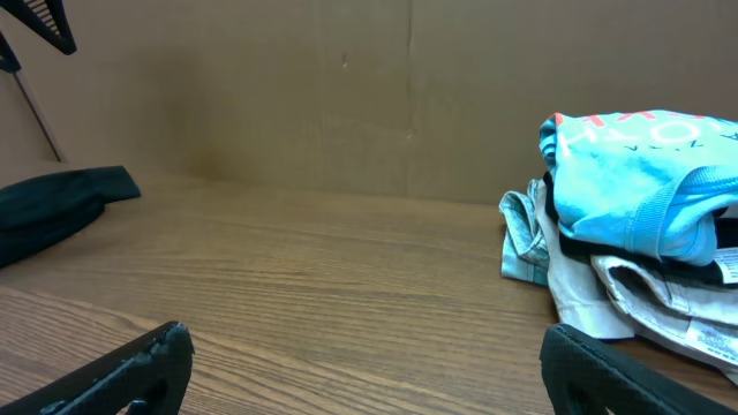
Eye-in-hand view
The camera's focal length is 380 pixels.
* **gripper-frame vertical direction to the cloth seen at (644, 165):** down
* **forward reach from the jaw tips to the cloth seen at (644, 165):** 22.1 centimeters
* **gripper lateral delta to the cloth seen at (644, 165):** 22.7 centimeters right
